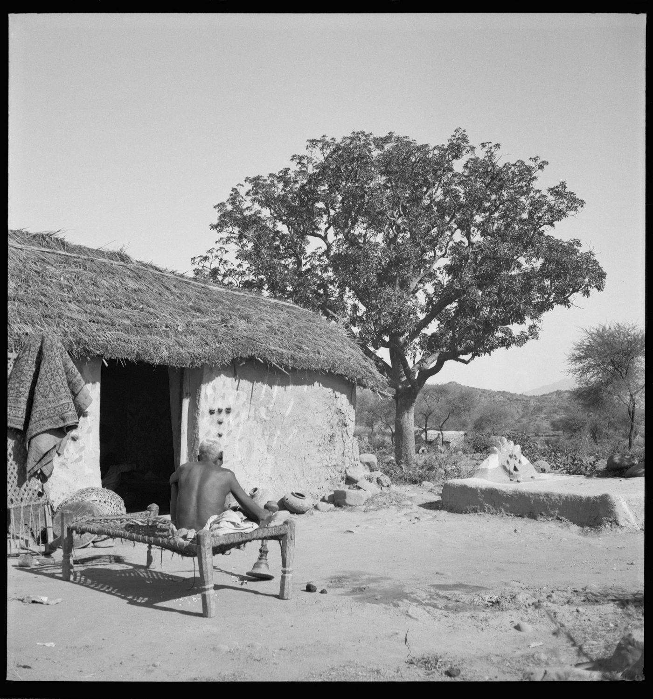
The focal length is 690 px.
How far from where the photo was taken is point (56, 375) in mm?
7000

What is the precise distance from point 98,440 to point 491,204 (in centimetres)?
1164

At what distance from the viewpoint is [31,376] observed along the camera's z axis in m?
6.93

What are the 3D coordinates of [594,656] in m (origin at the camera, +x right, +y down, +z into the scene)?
(1.43, 1.64, 3.70)

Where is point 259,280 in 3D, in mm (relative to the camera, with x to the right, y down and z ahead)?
(-1643, -1683, 16984)

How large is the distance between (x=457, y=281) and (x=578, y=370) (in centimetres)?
956

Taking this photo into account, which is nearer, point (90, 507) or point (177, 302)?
point (90, 507)

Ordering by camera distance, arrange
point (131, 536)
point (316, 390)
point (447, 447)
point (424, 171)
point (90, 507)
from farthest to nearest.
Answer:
point (447, 447)
point (424, 171)
point (316, 390)
point (90, 507)
point (131, 536)

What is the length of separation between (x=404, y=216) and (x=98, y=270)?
9.11 m

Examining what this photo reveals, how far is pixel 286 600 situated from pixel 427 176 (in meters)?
13.3

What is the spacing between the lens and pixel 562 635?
13.7ft

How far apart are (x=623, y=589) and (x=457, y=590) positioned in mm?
1287

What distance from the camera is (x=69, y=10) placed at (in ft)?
10.7

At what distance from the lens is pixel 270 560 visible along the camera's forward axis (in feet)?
21.1

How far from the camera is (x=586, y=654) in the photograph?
3703 millimetres

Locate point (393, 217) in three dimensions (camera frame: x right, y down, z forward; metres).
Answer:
(1.61, -3.18, 16.69)

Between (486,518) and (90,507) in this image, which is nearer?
(90,507)

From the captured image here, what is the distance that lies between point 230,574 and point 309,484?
13.9 ft

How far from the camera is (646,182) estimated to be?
10.7ft

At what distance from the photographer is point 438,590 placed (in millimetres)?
5277

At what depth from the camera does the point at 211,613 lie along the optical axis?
443 cm

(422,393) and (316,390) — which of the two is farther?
(422,393)

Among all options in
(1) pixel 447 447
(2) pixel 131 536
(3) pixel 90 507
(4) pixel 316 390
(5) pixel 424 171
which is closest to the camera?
(2) pixel 131 536
